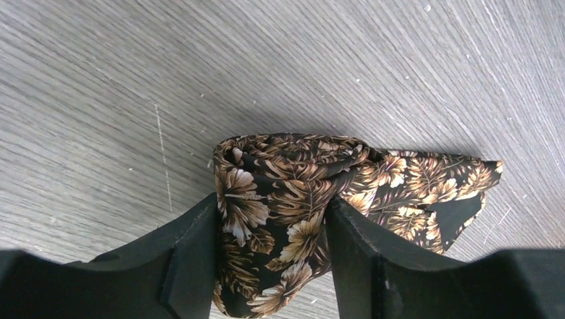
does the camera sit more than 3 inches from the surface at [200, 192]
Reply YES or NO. YES
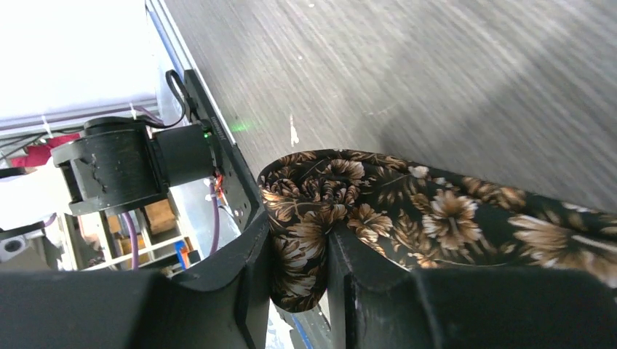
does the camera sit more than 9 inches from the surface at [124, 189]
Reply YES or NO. YES
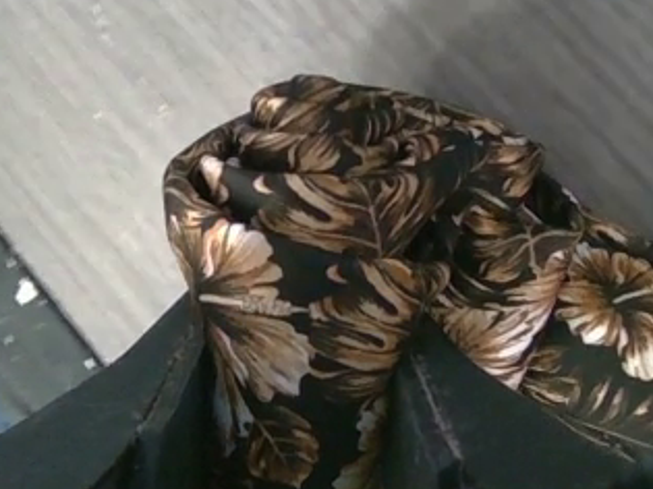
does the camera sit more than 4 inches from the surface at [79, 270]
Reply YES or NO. YES
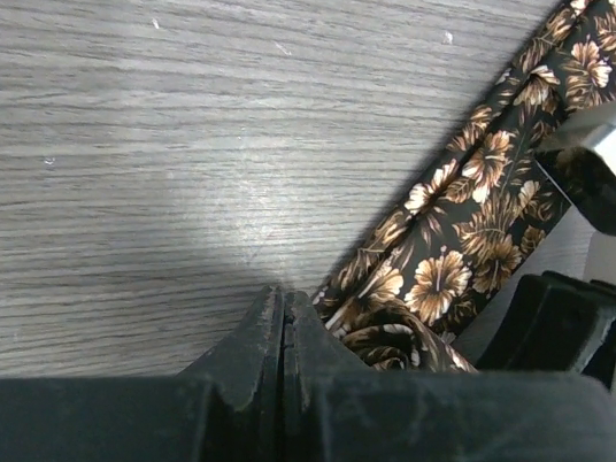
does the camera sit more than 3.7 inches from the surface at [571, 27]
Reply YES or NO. YES
